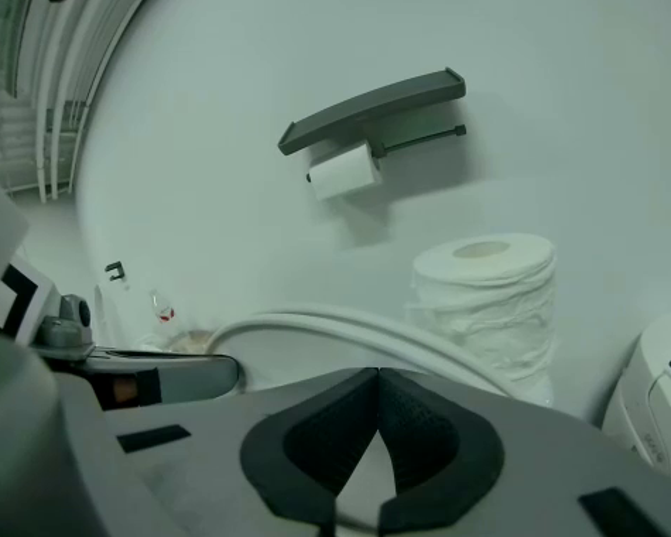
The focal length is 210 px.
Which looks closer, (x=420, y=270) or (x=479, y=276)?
(x=479, y=276)

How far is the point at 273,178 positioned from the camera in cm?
43.8

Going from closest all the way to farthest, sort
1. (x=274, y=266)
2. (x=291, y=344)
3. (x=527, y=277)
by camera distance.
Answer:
(x=527, y=277) → (x=291, y=344) → (x=274, y=266)

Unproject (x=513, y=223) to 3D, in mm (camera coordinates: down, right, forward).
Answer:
(-75, 291, 273)

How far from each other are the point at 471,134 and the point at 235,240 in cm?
56.8

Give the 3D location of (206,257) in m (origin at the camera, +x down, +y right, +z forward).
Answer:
(-0.030, -0.392, 0.624)

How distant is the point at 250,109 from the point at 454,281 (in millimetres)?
536

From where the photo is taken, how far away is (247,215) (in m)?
0.500

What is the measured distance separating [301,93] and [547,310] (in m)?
0.492

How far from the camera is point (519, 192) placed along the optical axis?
0.832ft

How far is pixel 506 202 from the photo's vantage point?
26.9 cm

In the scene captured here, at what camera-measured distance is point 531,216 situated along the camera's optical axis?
0.835 feet

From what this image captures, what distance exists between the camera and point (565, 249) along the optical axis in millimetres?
238

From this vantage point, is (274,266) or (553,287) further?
(274,266)

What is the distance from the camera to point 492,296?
9.5 cm

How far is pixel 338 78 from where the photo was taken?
12.31 inches

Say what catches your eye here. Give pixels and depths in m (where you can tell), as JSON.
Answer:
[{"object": "seat", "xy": [336, 324]}, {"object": "paper roll", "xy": [483, 279], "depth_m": 0.097}]

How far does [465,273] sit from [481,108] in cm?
32.9
